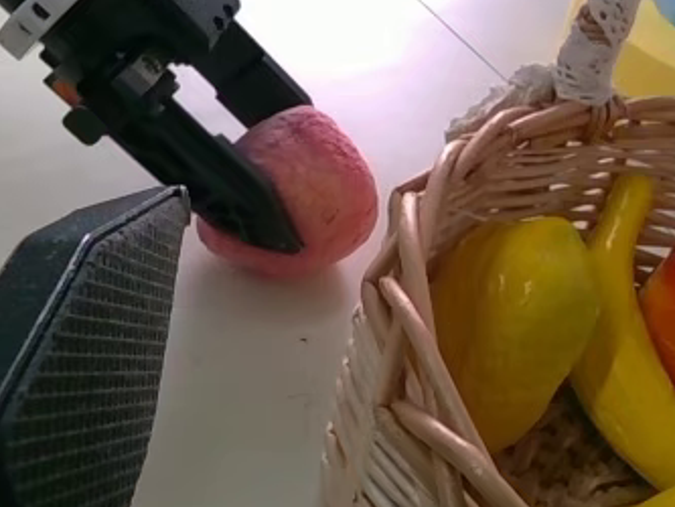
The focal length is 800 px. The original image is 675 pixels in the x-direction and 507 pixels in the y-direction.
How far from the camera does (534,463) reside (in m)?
0.26

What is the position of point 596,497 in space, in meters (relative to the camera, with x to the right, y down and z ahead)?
(0.081, 0.076, 0.251)

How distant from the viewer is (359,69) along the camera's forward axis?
468 millimetres

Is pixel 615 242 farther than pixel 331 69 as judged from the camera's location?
No

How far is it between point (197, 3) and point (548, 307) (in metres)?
0.14

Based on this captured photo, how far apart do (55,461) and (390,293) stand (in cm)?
10.4

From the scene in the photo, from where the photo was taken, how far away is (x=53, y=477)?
6.8cm

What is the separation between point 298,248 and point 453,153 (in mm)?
98

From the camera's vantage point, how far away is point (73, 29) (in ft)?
0.79

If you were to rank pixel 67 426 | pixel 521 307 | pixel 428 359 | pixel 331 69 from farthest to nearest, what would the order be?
pixel 331 69 > pixel 521 307 > pixel 428 359 > pixel 67 426

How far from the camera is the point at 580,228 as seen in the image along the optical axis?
0.920 ft

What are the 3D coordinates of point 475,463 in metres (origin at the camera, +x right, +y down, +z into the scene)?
(0.023, 0.035, 0.137)

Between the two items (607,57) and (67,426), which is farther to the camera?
(607,57)

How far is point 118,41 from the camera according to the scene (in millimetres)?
244

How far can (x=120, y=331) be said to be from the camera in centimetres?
8.0

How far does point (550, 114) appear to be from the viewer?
0.24 metres

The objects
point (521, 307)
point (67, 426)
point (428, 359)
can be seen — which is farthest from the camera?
point (521, 307)

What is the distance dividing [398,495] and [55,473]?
0.11m

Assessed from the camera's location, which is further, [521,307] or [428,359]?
[521,307]

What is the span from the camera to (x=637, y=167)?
273mm

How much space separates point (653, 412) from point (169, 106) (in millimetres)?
178

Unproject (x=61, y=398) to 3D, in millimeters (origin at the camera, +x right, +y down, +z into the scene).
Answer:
(-22, 12, 68)
